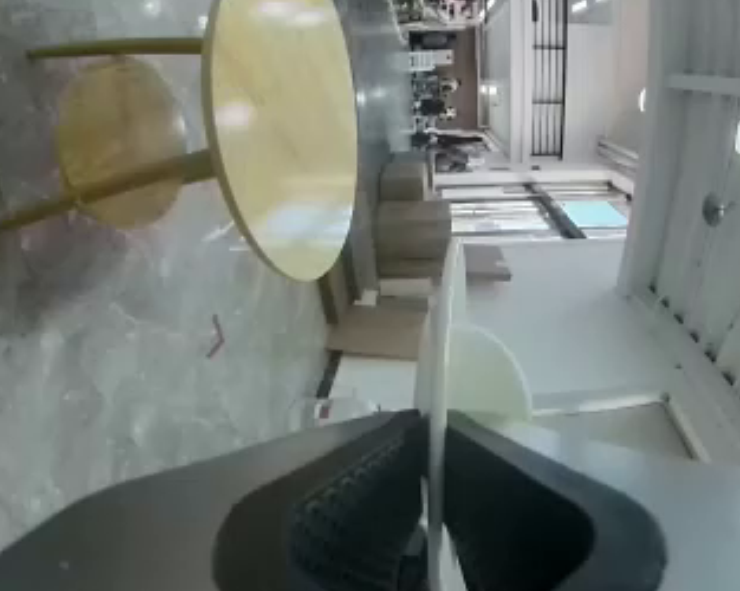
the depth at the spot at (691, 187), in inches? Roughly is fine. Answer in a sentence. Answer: The spot at (691, 187) sits 78 in from the camera.
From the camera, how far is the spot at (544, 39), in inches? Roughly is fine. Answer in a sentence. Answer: From the viewpoint of this photo, the spot at (544, 39) is 213 in away.
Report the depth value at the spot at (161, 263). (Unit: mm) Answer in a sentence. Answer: The distance from the camera to the spot at (161, 263) is 1158 mm.
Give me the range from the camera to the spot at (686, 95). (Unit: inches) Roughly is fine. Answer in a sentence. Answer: In this image, the depth of the spot at (686, 95) is roughly 70 in.
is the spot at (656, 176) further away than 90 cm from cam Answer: yes
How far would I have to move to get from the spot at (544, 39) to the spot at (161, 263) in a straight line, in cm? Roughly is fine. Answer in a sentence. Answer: The estimated distance from the spot at (161, 263) to the spot at (544, 39) is 770 cm.
